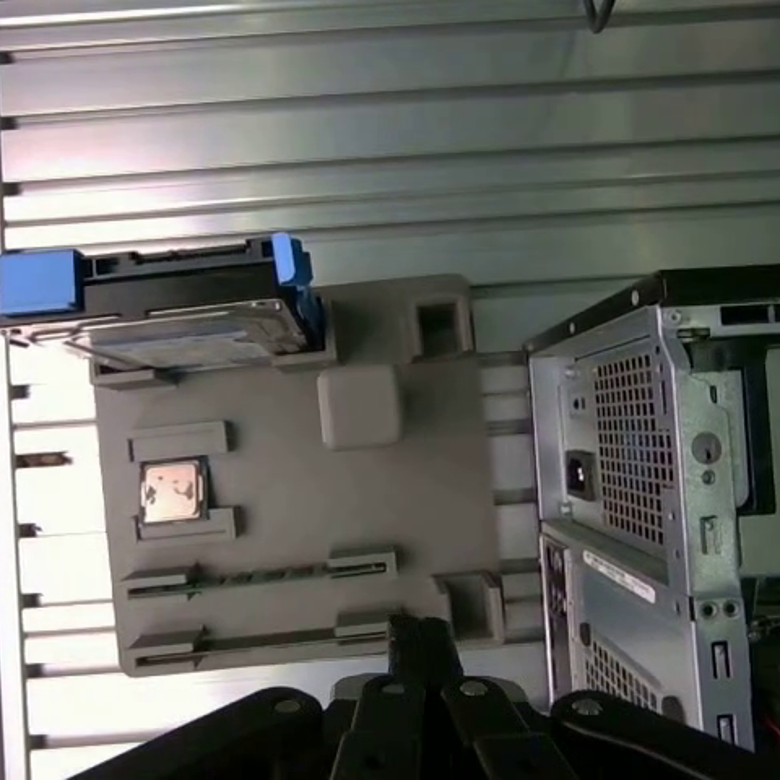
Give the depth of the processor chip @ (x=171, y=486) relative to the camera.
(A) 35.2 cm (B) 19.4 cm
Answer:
A
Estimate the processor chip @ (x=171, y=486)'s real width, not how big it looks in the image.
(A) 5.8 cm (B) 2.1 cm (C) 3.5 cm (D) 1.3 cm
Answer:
C
